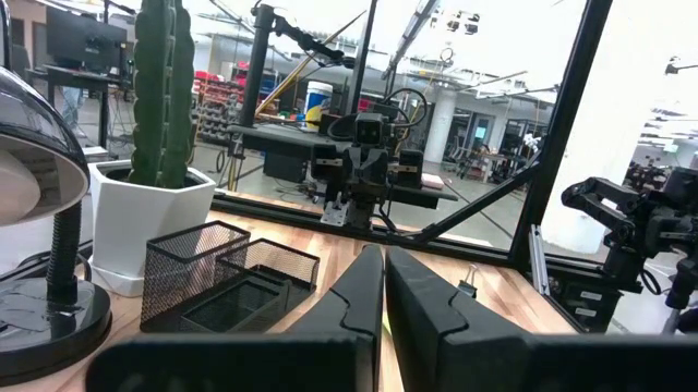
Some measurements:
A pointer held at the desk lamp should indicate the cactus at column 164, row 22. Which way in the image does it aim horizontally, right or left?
right
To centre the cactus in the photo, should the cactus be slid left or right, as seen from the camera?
right
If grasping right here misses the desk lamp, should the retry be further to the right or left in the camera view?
left
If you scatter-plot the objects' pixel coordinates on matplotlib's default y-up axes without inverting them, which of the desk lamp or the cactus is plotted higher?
the desk lamp
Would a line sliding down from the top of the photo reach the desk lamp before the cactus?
no
